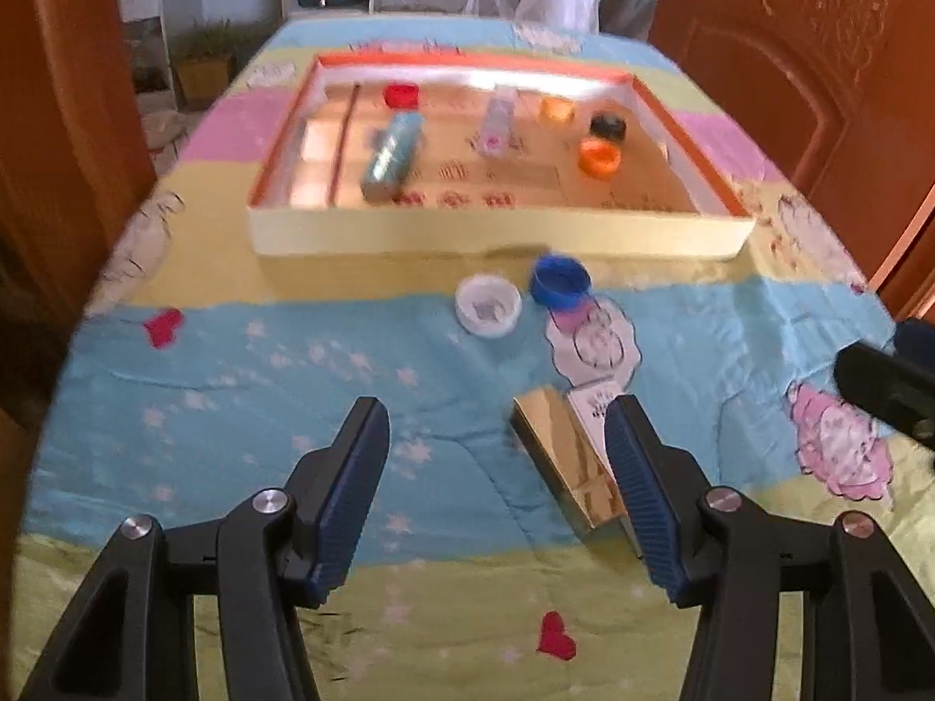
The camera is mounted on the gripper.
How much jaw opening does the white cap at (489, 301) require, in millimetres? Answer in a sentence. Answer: The white cap at (489, 301) has a width of 31 millimetres.
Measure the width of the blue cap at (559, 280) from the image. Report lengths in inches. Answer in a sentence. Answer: From the image, the width of the blue cap at (559, 280) is estimated at 1.2 inches.
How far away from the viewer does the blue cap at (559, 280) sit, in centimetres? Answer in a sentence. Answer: The distance between the lens and the blue cap at (559, 280) is 24.8 centimetres.
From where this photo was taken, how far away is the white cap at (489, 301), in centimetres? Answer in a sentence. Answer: Along the camera's viewing axis, the white cap at (489, 301) is 23.0 centimetres out.
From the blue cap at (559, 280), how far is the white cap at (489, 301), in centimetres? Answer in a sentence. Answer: Measured point to point, the blue cap at (559, 280) and the white cap at (489, 301) are 4.1 centimetres apart.
